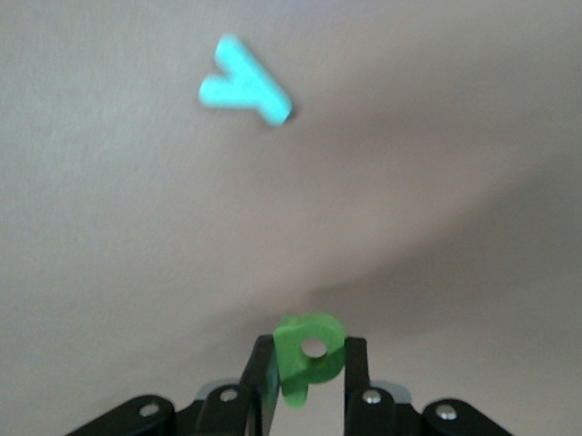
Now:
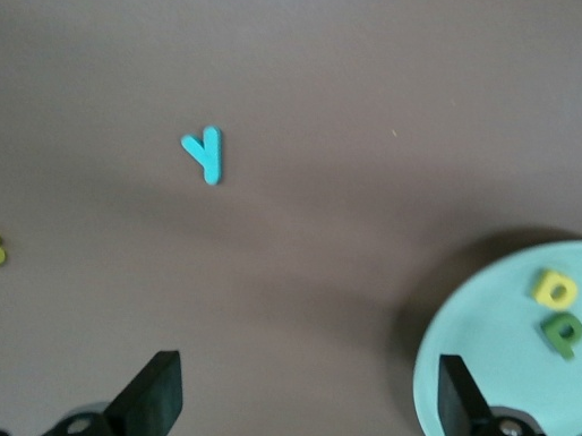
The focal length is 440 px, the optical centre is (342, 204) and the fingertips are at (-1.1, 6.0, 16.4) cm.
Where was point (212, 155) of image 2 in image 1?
[252, 77]
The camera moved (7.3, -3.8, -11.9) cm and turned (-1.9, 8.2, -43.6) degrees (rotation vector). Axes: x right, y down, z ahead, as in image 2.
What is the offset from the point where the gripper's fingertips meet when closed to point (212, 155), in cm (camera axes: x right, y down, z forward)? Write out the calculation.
Match in image 1: (252, 77)
Lens distortion: small
Corrected for the turn = (252, 77) rotated by (1.9, -8.2, 43.6) degrees = (313, 8)
Disparity in y = 8 - 155 = -147 px
Pixels from centre = 8 - 204 = -196 px
Depth = (focal length · move down - pixels from centre · move ahead) / disparity = (440 · (-3.8) - (-196) · (-11.9)) / (-147) = (-1672 - 2332.4) / (-147) = -4004.4 / (-147) = 27.2 cm
Right of the camera = (x - centre x) · depth / focal length = (212 - 342) · 27.2 / 440 = -8.0 cm
Down from the camera = (y - centre y) · depth / focal length = (155 - 204) · 27.2 / 440 = -3.0 cm
Offset = (right, down, depth) - fingertips = (-8.0, -3.0, 27.2) - (-1.1, 6.0, 16.4) = (-6.9, -9.0, 10.8) cm
Would the fingertips close on that exact spot? no
